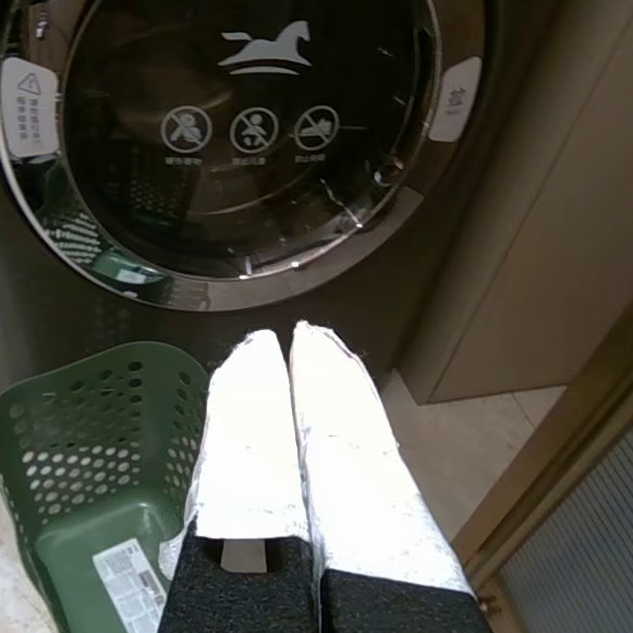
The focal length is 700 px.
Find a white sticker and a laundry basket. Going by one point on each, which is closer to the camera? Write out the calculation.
White sticker: at (460, 78), depth ≈ 74.9 cm
Laundry basket: at (92, 429), depth ≈ 93.0 cm
Depths: 74.9 < 93.0
Closer: white sticker
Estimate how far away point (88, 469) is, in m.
0.973
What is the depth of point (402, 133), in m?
0.793
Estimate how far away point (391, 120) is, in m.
0.780
